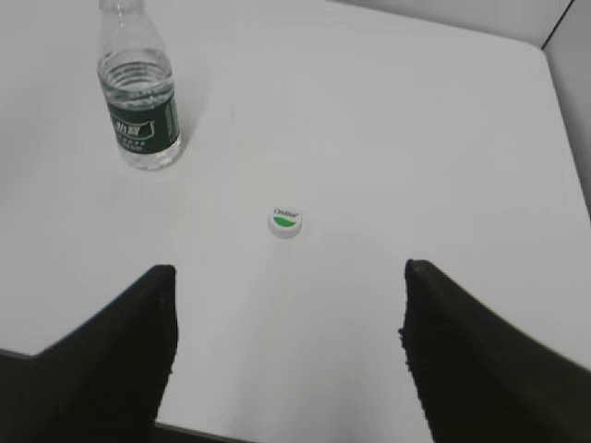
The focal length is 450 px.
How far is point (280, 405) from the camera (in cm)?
33.3
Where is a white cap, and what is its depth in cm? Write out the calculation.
Position in the image: (286, 221)
Edges: (268, 223), (302, 223)
Size in pixels = 302 − 268 = 34 px
True size ≈ 3.2 cm
Distance = focal length × true size / size in pixels = 450 × 3.2 / 34 = 42.4 cm
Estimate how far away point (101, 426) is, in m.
0.075
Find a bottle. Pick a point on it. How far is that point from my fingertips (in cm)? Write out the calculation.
Where the fingertips would meet: at (293, 299), depth ≈ 12.1 cm
Bottle: at (134, 64), depth ≈ 37.0 cm
Forward = object depth − fingertip depth = 37.0 − 12.1 = 24.9 cm
Right of the fingertips ≈ -13.1 cm
Down from the fingertips ≈ -13.9 cm
Straight-line distance = √(forward² + right² + down²) = √(24.9² + (-13.1)² + (-13.9)²) = 31.4 cm
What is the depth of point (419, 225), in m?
0.450
